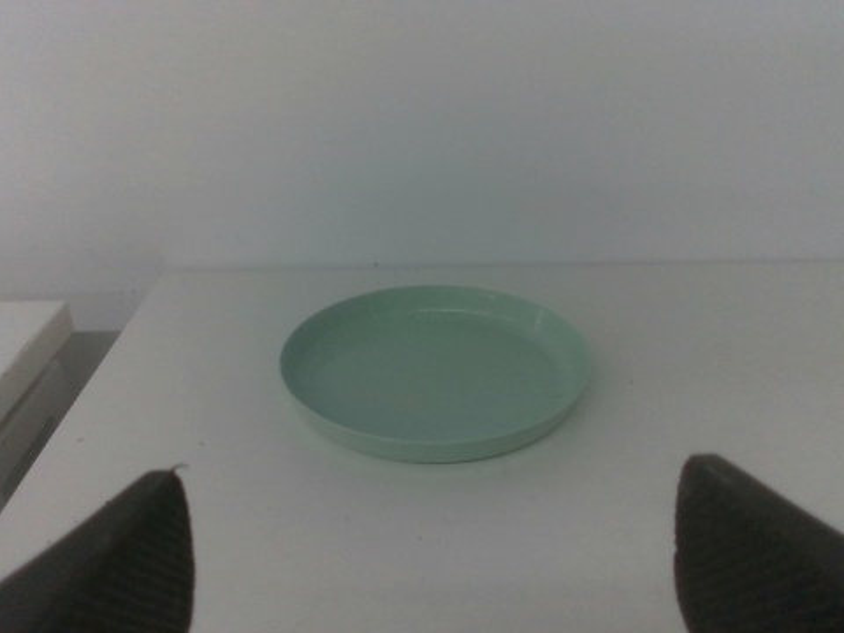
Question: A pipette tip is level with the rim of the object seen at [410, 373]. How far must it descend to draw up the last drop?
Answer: 1.5 centimeters.

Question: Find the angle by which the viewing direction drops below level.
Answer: 27 deg.

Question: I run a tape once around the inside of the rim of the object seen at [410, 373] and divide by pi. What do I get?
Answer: 17.3 centimeters.

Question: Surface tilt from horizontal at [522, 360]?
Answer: 1 deg.

